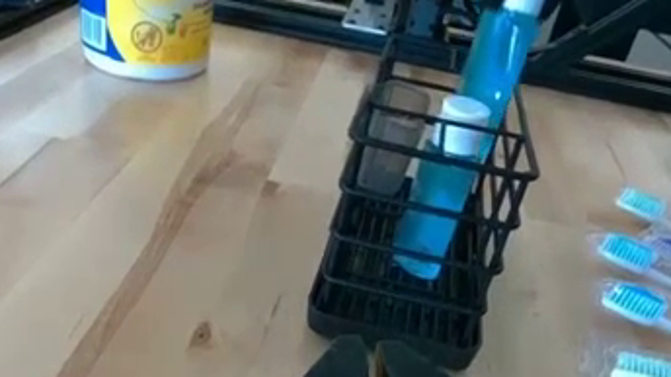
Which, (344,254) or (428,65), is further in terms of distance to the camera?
(428,65)

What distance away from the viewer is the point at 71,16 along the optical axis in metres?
0.64

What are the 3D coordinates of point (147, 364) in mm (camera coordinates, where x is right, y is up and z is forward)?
(-80, -74, 257)

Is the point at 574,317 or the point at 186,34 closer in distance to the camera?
the point at 574,317

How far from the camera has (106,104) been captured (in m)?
0.48

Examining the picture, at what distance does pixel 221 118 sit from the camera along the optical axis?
489 mm

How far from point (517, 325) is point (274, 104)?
0.29 metres

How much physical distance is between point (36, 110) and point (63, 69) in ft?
0.28

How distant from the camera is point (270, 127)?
489 mm

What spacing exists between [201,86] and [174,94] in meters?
0.03

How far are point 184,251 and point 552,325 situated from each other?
0.650ft

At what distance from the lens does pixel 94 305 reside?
283 millimetres

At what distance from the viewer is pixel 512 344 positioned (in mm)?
310

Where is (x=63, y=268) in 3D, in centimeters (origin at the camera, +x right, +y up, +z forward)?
(-13.3, -3.9, 30.2)

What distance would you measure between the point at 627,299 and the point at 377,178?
166mm

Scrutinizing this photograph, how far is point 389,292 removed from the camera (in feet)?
0.98

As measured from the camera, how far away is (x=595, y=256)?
1.305 ft

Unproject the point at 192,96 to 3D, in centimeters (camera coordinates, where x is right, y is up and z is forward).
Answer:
(-11.7, 7.3, 51.8)

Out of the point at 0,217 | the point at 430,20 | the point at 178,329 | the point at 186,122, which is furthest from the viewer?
the point at 430,20

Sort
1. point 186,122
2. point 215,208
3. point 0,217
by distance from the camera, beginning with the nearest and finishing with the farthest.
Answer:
point 0,217
point 215,208
point 186,122

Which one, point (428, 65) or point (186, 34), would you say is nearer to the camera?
point (186, 34)

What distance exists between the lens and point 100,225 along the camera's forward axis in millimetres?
339

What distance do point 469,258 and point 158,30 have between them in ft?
1.07
